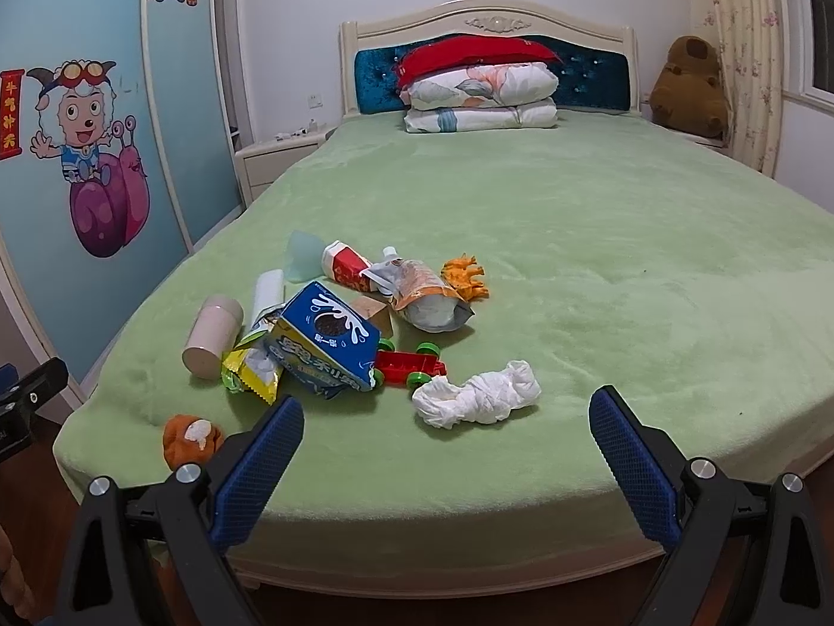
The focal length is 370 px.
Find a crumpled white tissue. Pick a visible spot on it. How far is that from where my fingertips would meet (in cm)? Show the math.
Where the fingertips would meet: pixel (451, 396), depth ≈ 12.9 cm
Crumpled white tissue: pixel (478, 395), depth ≈ 24.5 cm
Forward = object depth − fingertip depth = 24.5 − 12.9 = 11.6 cm
Right of the fingertips ≈ 2.0 cm
Down from the fingertips ≈ 3.2 cm
Straight-line distance = √(forward² + right² + down²) = √(11.6² + 2.0² + 3.2²) = 12.2 cm
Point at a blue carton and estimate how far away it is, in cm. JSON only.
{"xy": [324, 341], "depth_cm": 25.2}
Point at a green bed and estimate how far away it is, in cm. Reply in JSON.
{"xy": [652, 268], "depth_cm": 41.5}
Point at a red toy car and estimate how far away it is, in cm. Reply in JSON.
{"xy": [407, 365], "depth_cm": 29.2}
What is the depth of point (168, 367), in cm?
30.0
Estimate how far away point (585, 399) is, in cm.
25.9
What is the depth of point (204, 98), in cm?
139.5
